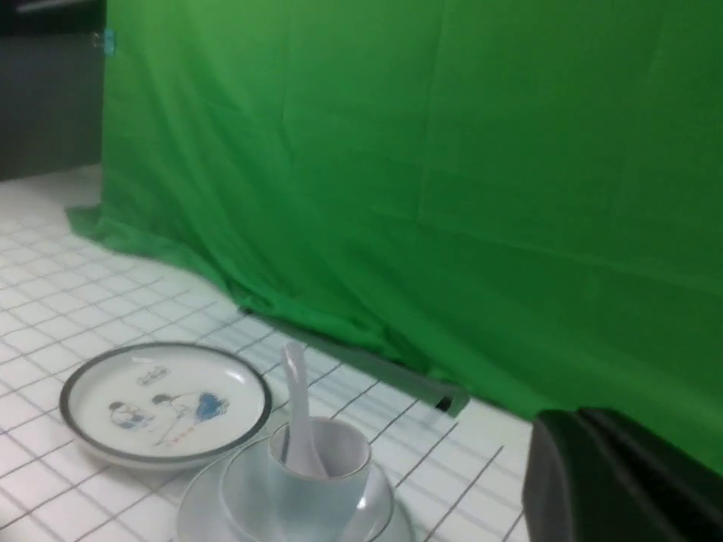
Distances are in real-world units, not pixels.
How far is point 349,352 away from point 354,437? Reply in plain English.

About 27.1 cm apart.

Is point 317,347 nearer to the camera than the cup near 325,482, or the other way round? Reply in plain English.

The cup near 325,482, by the look of it.

